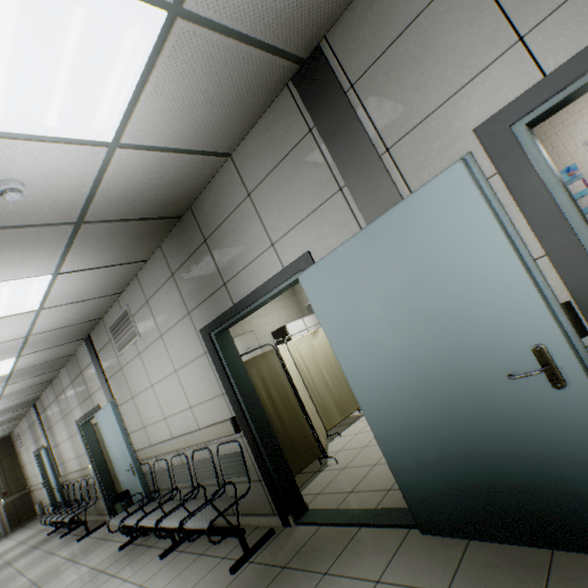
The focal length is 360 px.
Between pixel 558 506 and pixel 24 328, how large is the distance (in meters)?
5.73

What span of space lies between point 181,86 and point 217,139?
65 cm

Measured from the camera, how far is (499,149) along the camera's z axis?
1807mm

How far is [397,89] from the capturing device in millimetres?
2103

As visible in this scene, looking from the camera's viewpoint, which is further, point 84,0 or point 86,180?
point 86,180

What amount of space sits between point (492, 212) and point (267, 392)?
371 cm

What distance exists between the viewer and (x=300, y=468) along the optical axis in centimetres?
462

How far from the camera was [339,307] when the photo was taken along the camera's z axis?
2590mm

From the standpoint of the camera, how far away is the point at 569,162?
5.45 m

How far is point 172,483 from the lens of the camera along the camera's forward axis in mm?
5221

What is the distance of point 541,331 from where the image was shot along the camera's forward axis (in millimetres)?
1693

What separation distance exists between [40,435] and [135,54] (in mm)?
12527

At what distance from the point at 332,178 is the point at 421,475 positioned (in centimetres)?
211

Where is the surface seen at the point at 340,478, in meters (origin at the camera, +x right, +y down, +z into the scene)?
(0.54, 2.12, 4.25)

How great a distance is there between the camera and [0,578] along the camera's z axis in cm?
760

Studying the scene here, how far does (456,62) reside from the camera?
1.87 m

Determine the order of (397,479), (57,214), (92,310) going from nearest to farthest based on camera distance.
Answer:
(397,479)
(57,214)
(92,310)

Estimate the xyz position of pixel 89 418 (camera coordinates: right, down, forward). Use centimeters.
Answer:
(-410, 250, 757)

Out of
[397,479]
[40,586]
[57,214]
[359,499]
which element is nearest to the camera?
[397,479]

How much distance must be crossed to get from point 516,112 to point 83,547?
8.87m

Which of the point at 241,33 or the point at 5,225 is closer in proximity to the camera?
the point at 241,33

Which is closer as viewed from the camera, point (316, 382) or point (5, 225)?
point (5, 225)

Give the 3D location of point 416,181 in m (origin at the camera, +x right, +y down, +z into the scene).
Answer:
(0.74, -0.68, 2.15)
